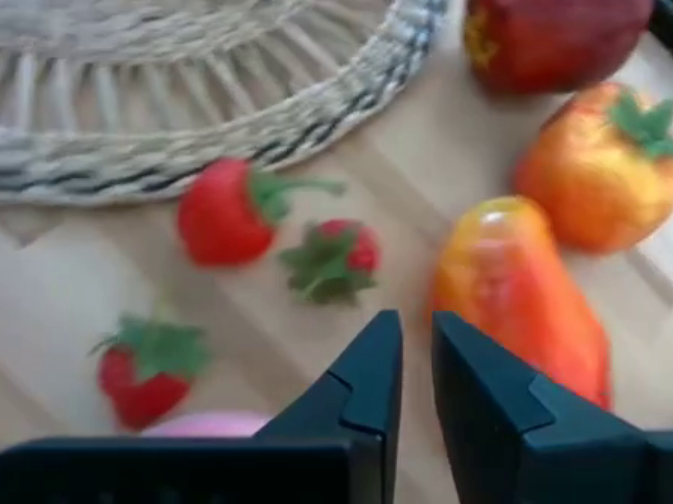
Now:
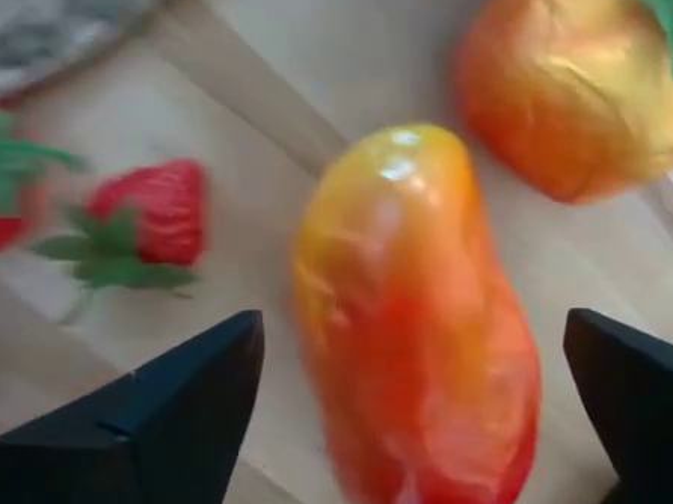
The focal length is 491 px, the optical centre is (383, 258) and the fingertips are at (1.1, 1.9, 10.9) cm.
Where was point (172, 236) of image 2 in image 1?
[363, 253]
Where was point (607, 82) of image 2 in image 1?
[614, 169]
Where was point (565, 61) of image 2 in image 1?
[589, 159]
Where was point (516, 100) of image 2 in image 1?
[564, 183]
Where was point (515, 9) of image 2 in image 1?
[557, 136]
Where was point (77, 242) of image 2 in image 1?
[305, 254]
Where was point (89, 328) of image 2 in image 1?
[282, 331]
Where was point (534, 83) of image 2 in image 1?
[574, 171]
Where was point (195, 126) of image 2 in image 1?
[358, 204]
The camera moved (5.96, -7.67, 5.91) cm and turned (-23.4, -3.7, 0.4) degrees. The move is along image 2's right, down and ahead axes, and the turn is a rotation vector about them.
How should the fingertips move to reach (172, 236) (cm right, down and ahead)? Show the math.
Same point in image 1: (363, 253)
Lens distortion: small
Corrected for the turn = (363, 253) rotated by (23.4, 3.7, -0.4) degrees = (394, 40)
Parallax in x = 394 − 172 = 222 px
Pixels from centre = 394 − 383 = 11 px
Depth = (focal length × move right − pixels from centre × move ahead) ÷ parallax = (491 × 5.96 − 11 × 5.91) ÷ 222 = (2926.36 − 65.01) ÷ 222 = 2861.35 ÷ 222 = 12.9 cm
Right of the camera = (x − centre x) × depth ÷ focal length = (172 − 383) × 12.9 ÷ 491 = -5.5 cm
Down from the camera = (y − centre y) × depth ÷ focal length = (236 − 258) × 12.9 ÷ 491 = -0.6 cm
From the fingertips = (right, down, depth) − fingertips = (-5.5, -0.6, 12.9) − (1.1, 1.9, 10.9) = (-6.6, -2.5, 2.0) cm
If I closed now, would that point be between the fingertips? no
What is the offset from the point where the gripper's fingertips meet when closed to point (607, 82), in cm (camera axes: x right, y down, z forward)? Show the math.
Same point in image 1: (614, 169)
Lens distortion: small
Corrected for the turn = (614, 169) rotated by (23.4, 3.7, -0.4) degrees = (701, -80)
Parallax in y = -80 − 82 = -162 px
Pixels from centre = -80 − 258 = -338 px
Depth = (focal length × move down − pixels from centre × move ahead) ÷ parallax = (491 × (-7.67) − (-338) × 5.91) ÷ (-162) = (-3765.97 − (-1997.58)) ÷ (-162) = -1768.39 ÷ (-162) = 10.9 cm
Right of the camera = (x − centre x) × depth ÷ focal length = (607 − 383) × 10.9 ÷ 491 = 5.0 cm
Down from the camera = (y − centre y) × depth ÷ focal length = (82 − 258) × 10.9 ÷ 491 = -3.9 cm
From the fingertips = (right, down, depth) − fingertips = (5.0, -3.9, 10.9) − (1.1, 1.9, 10.9) = (3.9, -5.8, 0.0) cm
If I closed now, would that point be between the fingertips? no
